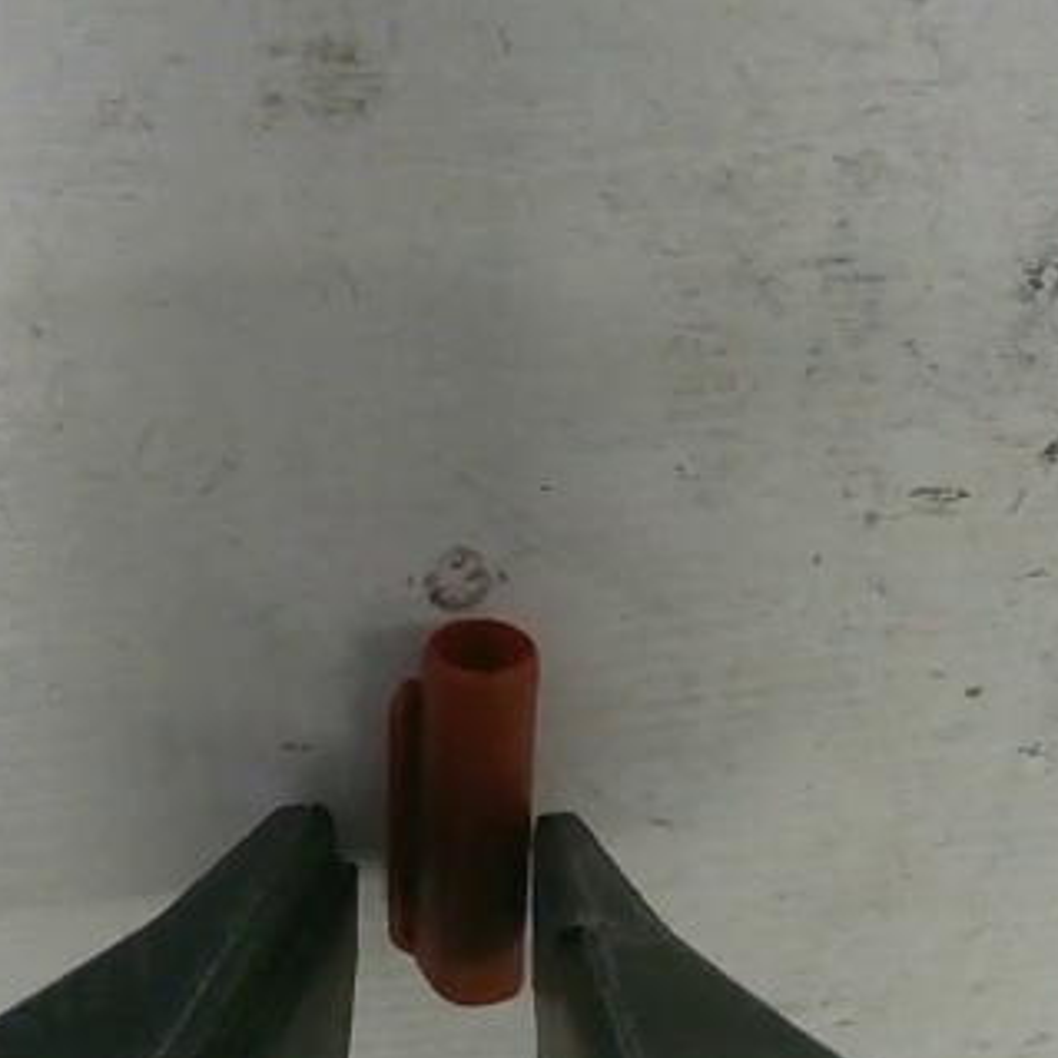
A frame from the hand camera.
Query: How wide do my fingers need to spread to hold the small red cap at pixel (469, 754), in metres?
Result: About 0.015 m.
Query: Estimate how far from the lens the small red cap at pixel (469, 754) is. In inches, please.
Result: I'd estimate 5.4 in.
